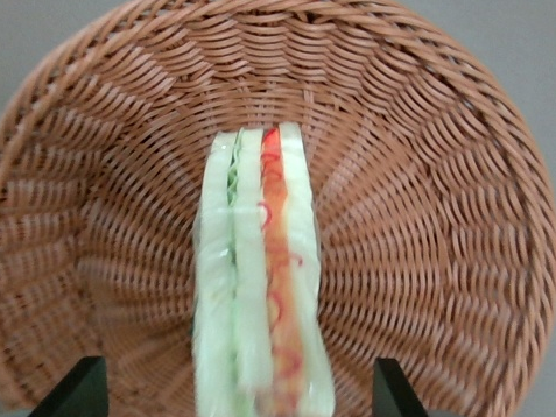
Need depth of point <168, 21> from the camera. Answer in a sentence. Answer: The distance from the camera to point <168, 21> is 0.204 meters.
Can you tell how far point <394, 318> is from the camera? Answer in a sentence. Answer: From where the picture was taken, point <394, 318> is about 0.269 meters away.
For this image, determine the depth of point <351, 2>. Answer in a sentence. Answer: The distance between the lens and point <351, 2> is 0.202 meters.
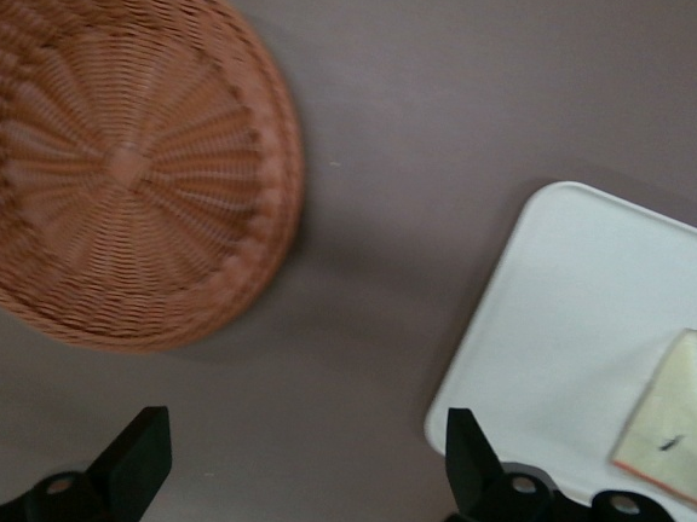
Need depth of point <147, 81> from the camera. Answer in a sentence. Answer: The distance from the camera to point <147, 81> is 0.371 meters.
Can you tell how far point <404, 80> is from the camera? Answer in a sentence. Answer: From where the picture was taken, point <404, 80> is about 0.369 meters away.
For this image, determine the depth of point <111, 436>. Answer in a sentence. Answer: The distance between the lens and point <111, 436> is 0.462 meters.
